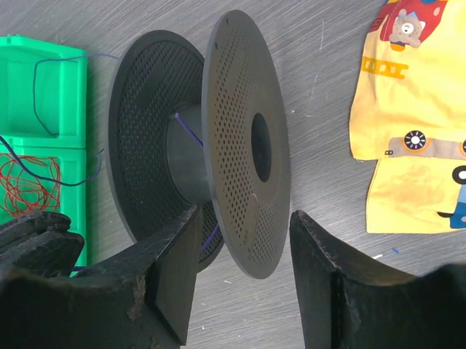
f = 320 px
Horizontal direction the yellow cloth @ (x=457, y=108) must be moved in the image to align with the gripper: left.
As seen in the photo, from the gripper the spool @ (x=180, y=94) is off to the left.
